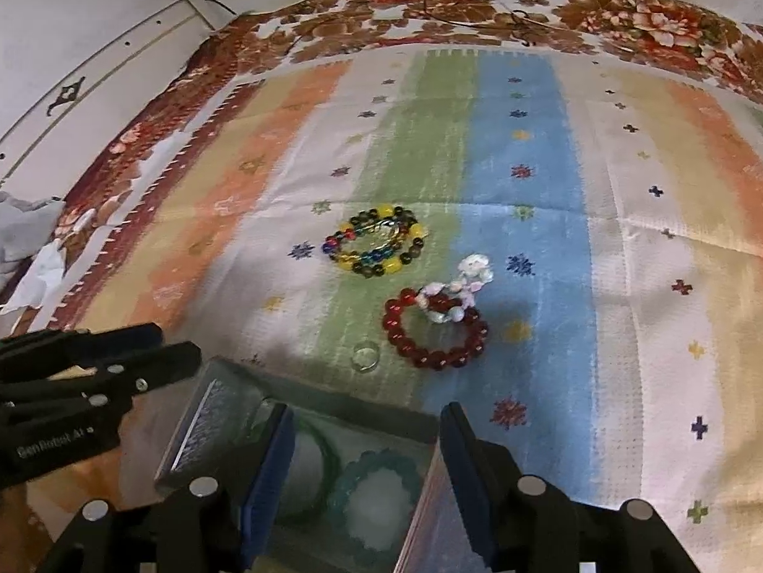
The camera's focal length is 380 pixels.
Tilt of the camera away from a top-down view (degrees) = 38
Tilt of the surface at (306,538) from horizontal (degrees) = 4
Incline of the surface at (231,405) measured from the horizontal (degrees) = 87
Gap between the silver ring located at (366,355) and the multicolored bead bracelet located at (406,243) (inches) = 2.4
